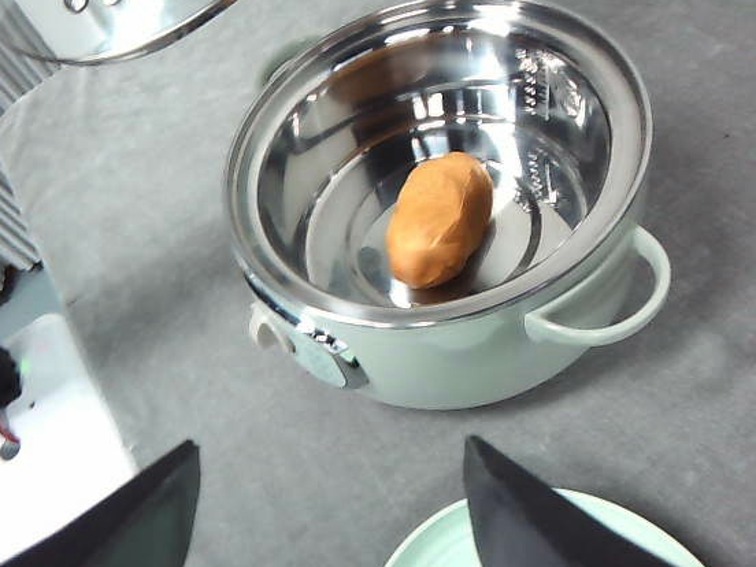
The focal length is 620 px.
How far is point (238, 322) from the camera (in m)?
0.497
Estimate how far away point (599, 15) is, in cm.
54.2
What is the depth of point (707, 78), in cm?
48.0
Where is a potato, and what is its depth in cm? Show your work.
Position in the image: (440, 221)
Endpoints: (406, 285), (471, 157)
Size in pixels = √((471 - 406)² + (285 - 157)²) = 144 px
Actual size ≈ 8.9 cm
Depth = focal length × actual size / size in pixels = 620 × 8.9 / 144 = 38.3 cm
